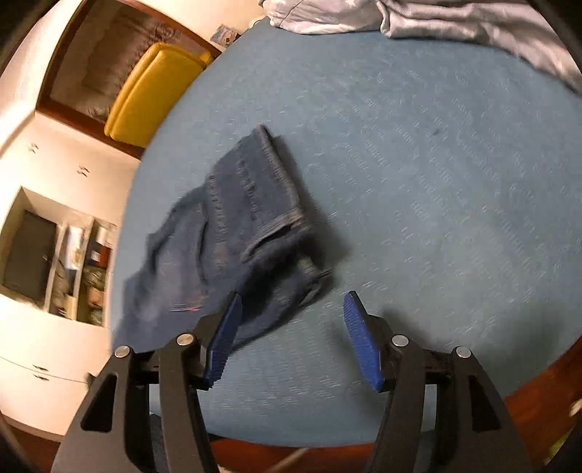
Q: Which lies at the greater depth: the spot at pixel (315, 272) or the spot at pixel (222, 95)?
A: the spot at pixel (222, 95)
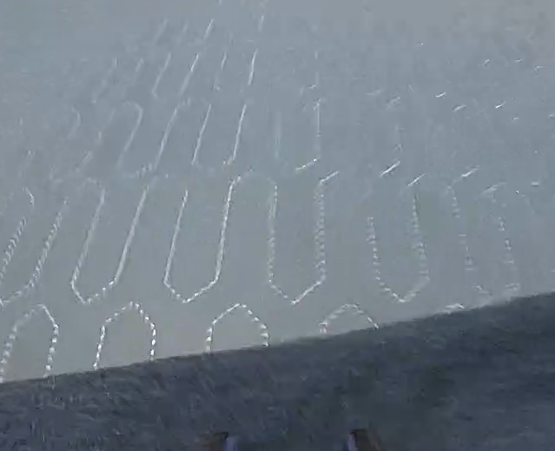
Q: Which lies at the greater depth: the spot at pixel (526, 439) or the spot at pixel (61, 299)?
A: the spot at pixel (61, 299)
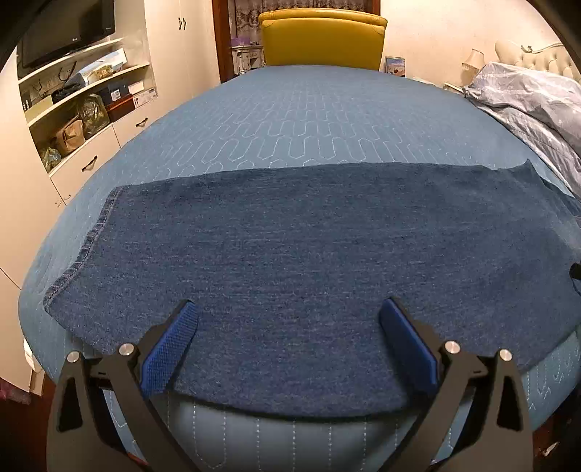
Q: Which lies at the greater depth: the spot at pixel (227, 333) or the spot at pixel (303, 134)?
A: the spot at pixel (303, 134)
